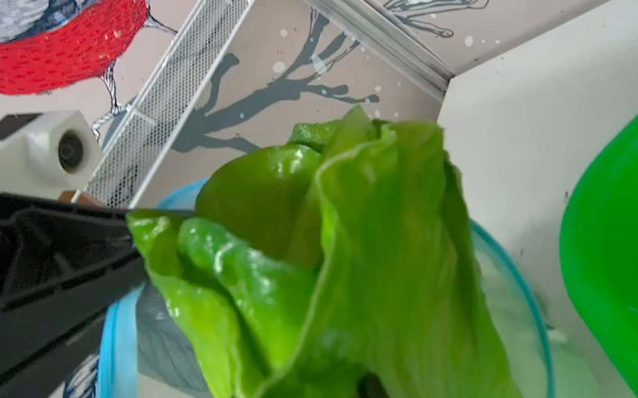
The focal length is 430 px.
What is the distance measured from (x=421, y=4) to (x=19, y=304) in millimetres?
616

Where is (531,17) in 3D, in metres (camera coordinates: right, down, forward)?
(0.280, -0.226, 0.552)

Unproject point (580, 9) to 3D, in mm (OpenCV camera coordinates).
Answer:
(318, -219, 512)

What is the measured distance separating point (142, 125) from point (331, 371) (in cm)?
46.6

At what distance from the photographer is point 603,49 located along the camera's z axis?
0.421 m

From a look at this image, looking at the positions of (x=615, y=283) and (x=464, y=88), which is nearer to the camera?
(x=615, y=283)

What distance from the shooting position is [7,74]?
0.468 m

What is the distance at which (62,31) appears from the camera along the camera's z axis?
0.493 meters

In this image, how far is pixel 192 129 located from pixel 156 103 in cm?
7.4

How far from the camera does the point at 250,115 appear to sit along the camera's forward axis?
589 mm

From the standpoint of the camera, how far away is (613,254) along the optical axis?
0.242 meters

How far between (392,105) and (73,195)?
0.544 meters

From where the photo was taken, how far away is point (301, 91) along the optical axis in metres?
0.624

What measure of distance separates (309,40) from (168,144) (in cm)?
30.3

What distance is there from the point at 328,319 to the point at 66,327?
0.331 feet

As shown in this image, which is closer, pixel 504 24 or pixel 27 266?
pixel 27 266

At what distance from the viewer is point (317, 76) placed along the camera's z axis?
0.636 m

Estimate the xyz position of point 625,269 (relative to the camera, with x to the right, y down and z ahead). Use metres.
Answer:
(0.163, 0.034, 0.238)

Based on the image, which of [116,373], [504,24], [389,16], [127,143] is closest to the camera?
[116,373]

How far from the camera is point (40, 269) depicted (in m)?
0.160

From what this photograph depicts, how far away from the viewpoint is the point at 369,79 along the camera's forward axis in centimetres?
67.3

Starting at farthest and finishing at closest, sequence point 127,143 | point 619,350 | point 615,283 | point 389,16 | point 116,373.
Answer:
1. point 389,16
2. point 127,143
3. point 615,283
4. point 619,350
5. point 116,373
